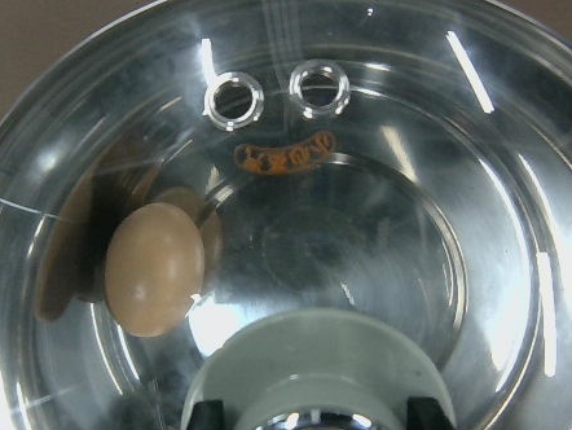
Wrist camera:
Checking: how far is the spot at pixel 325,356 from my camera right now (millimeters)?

153 mm.

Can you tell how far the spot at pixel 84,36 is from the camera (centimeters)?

30.8 cm.

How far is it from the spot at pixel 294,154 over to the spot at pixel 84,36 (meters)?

0.133 m.

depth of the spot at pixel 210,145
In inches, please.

9.9 in.

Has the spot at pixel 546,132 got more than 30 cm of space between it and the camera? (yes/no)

No.

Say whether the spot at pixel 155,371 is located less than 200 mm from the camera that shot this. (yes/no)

No.

